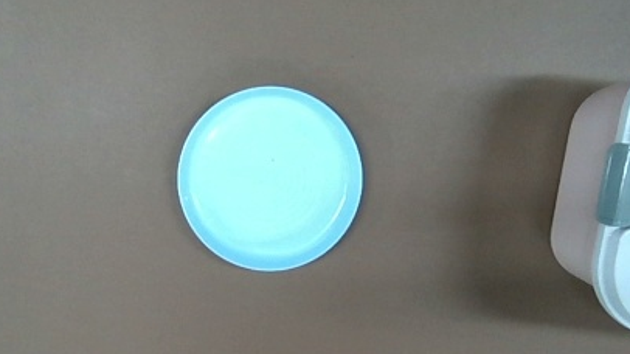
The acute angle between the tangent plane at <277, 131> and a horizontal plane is 3°.
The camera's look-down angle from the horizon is 84°.
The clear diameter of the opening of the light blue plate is 17 cm.
